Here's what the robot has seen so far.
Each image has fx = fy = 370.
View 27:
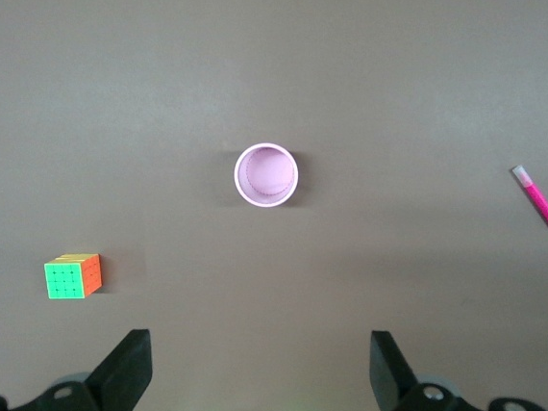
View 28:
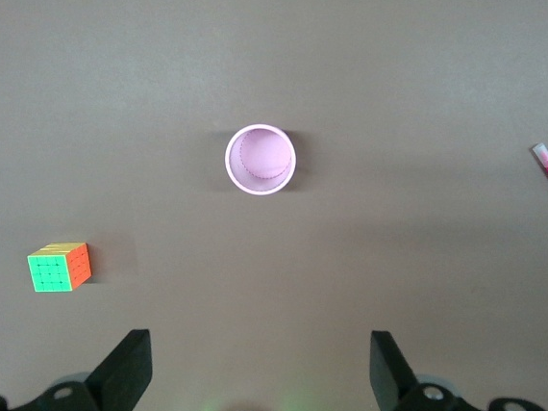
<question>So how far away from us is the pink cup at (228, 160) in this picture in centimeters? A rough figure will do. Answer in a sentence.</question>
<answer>The z-distance from the camera to the pink cup at (228, 160) is 48 centimetres.</answer>
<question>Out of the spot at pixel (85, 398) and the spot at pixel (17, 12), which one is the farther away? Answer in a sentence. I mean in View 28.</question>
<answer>Out of the spot at pixel (85, 398) and the spot at pixel (17, 12), the one further from the camera is the spot at pixel (17, 12).</answer>
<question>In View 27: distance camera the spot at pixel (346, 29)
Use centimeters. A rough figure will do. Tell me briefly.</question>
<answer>The depth of the spot at pixel (346, 29) is 58 centimetres.</answer>
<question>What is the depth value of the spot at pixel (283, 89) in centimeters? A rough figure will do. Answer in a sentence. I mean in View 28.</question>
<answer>The photo places the spot at pixel (283, 89) at a depth of 55 centimetres.</answer>
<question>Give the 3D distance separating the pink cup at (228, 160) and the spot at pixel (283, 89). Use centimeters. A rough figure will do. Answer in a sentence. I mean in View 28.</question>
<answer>Between the pink cup at (228, 160) and the spot at pixel (283, 89), the distance is 15 centimetres.</answer>
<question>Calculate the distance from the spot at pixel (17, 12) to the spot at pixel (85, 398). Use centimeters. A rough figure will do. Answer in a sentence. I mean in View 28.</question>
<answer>distance from the spot at pixel (17, 12) to the spot at pixel (85, 398) is roughly 62 centimetres</answer>
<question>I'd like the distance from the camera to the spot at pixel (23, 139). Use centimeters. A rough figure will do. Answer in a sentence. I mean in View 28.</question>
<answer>The estimated depth of the spot at pixel (23, 139) from the camera is 58 centimetres.</answer>
